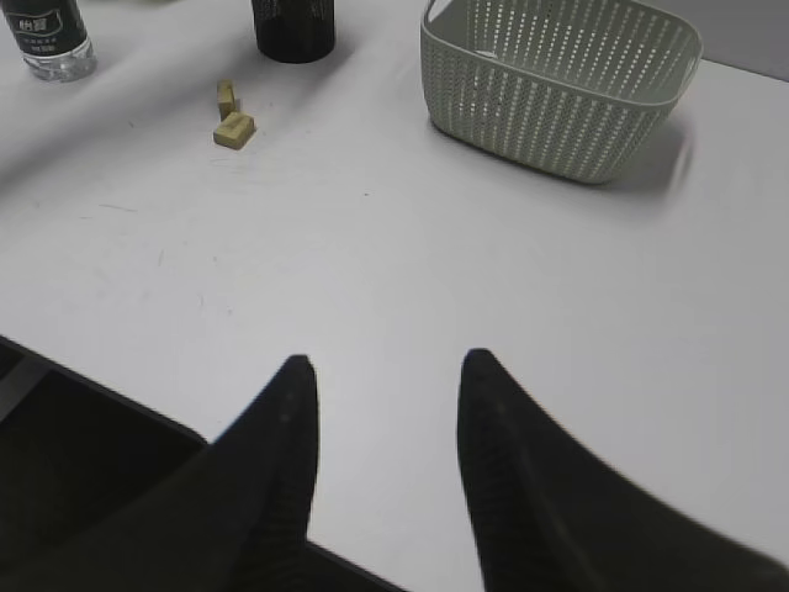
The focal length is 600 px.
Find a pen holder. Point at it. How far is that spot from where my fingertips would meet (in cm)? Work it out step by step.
Where the fingertips would meet: pixel (391, 399), depth: about 12.1 cm
Pen holder: pixel (295, 26), depth: about 56.1 cm
Ahead = object depth - fingertip depth = 56.1 - 12.1 = 44.0 cm
Right of the fingertips: about -9.3 cm
Down from the fingertips: about -25.2 cm
Distance = sqrt(ahead^2 + right^2 + down^2) = sqrt(44.0^2 + (-9.3)^2 + (-25.2)^2) = 51.6 cm
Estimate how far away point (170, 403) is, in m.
0.361
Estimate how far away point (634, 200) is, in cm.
48.9
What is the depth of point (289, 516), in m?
0.092
